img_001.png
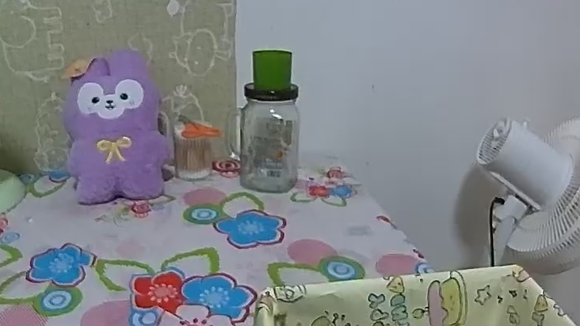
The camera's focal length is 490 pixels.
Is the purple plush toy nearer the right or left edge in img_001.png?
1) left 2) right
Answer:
1) left
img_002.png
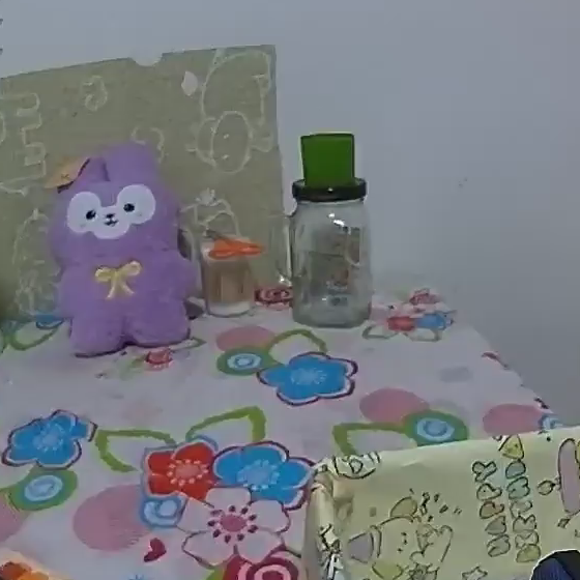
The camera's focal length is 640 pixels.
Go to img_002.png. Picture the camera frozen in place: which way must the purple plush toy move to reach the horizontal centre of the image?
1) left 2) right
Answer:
2) right
